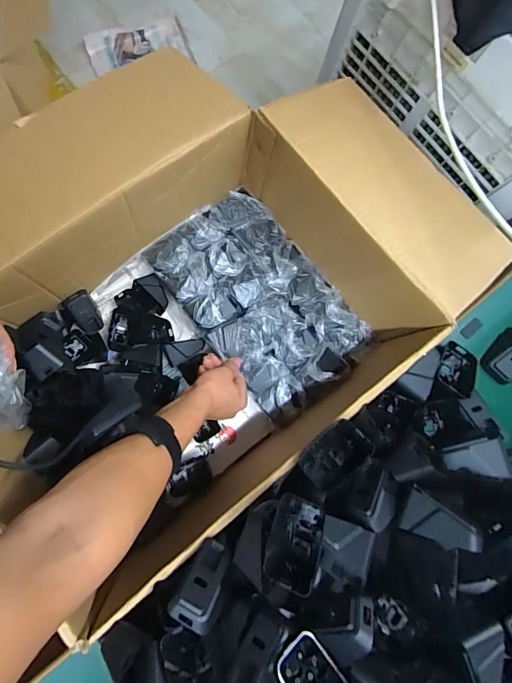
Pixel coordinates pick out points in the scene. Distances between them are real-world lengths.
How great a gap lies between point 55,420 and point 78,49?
4.903 feet

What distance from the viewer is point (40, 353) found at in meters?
0.47

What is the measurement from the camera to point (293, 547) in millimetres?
371

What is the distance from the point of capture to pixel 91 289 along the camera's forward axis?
609 millimetres

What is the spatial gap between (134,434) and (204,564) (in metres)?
0.14

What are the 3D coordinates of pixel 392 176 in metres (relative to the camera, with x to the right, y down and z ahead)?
(0.172, -0.215, 0.508)

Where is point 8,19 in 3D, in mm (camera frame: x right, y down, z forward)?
(-659, -860, 886)

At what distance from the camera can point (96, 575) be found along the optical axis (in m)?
0.27

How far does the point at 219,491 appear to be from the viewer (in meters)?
0.60

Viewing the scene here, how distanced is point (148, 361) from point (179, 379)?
65mm

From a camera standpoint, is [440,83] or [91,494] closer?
[91,494]

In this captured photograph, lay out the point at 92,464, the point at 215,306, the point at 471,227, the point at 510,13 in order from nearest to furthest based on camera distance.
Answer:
the point at 92,464, the point at 510,13, the point at 471,227, the point at 215,306

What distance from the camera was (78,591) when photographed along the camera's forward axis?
0.847 feet

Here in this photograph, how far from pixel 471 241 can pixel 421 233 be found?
0.239 ft

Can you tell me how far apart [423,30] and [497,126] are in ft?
0.54

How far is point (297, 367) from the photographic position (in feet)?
2.02

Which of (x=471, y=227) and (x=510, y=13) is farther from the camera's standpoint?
(x=471, y=227)

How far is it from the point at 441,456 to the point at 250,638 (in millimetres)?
260

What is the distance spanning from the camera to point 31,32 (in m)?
0.90

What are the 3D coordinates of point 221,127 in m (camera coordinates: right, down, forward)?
(-0.046, -0.271, 0.464)

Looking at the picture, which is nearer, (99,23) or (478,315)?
(478,315)

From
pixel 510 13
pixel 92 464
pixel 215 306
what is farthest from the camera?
pixel 215 306

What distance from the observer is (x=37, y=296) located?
0.51 meters
